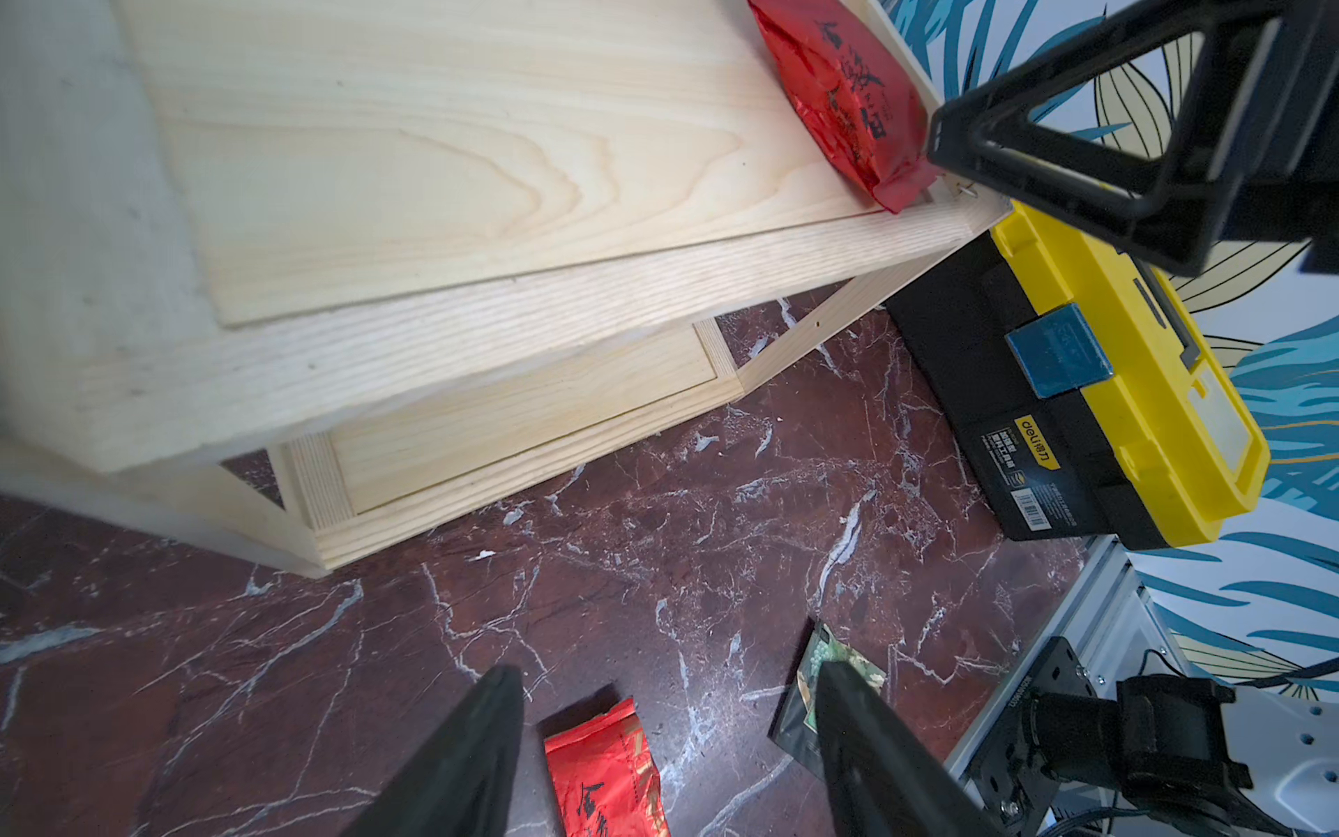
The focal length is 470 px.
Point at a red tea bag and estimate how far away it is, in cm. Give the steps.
Pixel: (858, 106)
Edge pixels: (802, 120), (894, 58)
Apparent size = sqrt((894 - 802)**2 + (120 - 58)**2) = 111 px
Real size ~ 4.3 cm
Distance from the camera = focal length * real size / apparent size = 470 * 4.3 / 111 = 18.2 cm
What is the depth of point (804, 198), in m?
0.178
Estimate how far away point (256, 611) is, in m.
0.234
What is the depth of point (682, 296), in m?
0.134
